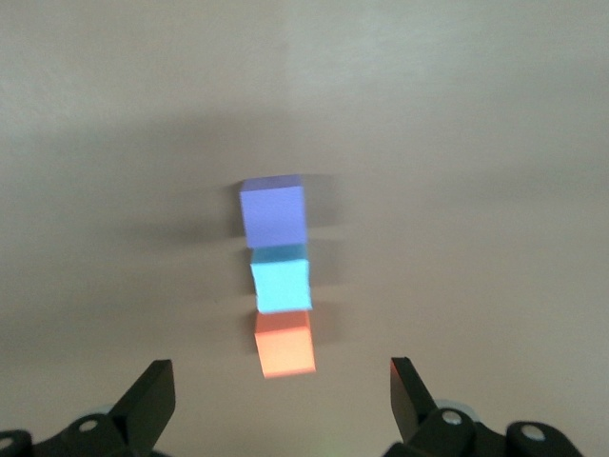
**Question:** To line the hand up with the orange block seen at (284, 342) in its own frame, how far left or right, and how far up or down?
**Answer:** 1.3 centimetres to the left; 10.1 centimetres down

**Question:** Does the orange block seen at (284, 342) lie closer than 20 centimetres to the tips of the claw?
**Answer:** No

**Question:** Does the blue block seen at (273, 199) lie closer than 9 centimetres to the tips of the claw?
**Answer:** No

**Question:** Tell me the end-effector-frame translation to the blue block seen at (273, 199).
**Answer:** 2.0 centimetres to the left; 6.6 centimetres up; 20.6 centimetres forward

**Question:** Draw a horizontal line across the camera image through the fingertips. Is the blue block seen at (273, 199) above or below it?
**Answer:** Above

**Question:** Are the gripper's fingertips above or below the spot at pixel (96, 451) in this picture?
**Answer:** Above

